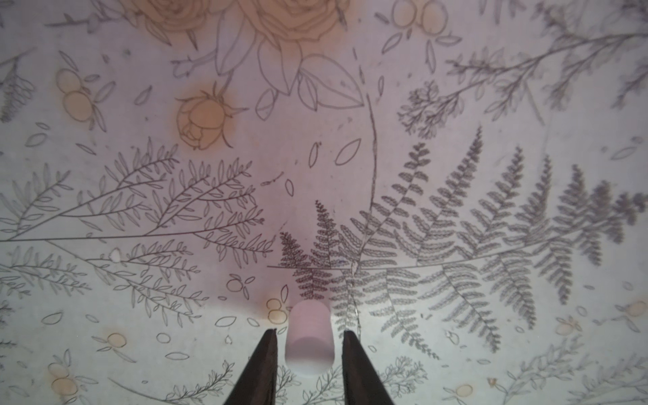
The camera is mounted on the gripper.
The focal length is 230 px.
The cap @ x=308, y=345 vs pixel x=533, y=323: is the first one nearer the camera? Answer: Yes.
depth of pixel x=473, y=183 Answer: Approx. 3.5 inches.
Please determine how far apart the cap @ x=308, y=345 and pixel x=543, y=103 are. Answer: Approx. 4.7 inches.
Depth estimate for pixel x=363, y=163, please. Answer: Approx. 3.4 inches.
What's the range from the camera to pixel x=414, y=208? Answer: Approx. 3.6 inches.
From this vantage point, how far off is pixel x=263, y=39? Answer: Approx. 3.0 inches.
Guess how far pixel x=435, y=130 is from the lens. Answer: Approx. 3.3 inches.
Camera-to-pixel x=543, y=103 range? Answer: Approx. 3.2 inches.
